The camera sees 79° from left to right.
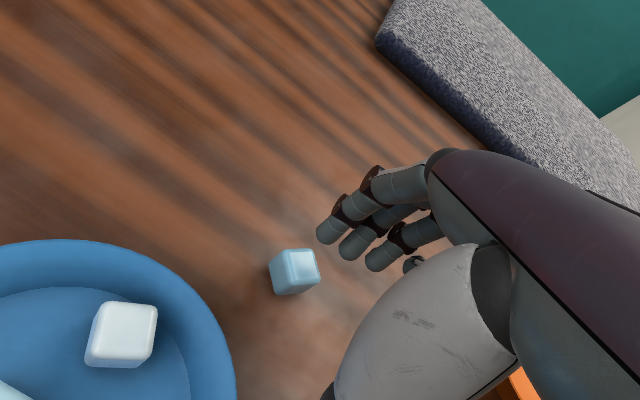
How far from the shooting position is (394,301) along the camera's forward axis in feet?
0.29

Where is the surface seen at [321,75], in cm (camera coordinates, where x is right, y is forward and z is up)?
(0.2, 40.1, 12.9)

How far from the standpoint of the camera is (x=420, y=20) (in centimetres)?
56.3

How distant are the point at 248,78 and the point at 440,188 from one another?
263mm

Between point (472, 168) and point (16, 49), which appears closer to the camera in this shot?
point (472, 168)

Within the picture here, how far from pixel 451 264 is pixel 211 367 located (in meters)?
0.14

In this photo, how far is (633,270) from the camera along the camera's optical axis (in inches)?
2.30

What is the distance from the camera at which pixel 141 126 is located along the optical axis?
0.820 ft

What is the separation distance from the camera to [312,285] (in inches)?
9.46

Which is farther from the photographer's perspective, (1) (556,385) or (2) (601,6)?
(2) (601,6)

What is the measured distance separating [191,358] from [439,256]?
0.494ft

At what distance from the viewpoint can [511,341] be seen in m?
0.07

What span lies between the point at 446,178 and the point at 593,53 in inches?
152.22

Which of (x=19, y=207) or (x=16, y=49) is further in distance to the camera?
(x=16, y=49)

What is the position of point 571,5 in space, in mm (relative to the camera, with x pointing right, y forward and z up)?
(1905, 2938, 1473)

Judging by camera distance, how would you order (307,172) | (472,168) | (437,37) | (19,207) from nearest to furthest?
1. (472,168)
2. (19,207)
3. (307,172)
4. (437,37)

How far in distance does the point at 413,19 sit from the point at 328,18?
14.7 cm

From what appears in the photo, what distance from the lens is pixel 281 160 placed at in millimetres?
306

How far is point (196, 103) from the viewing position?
28.6 cm

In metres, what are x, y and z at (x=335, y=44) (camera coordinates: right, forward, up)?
(0.018, 0.451, 0.181)

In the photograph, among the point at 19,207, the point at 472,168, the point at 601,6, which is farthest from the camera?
the point at 601,6

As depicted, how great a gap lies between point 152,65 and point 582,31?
3.71 meters

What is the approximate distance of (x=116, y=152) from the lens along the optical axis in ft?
0.76
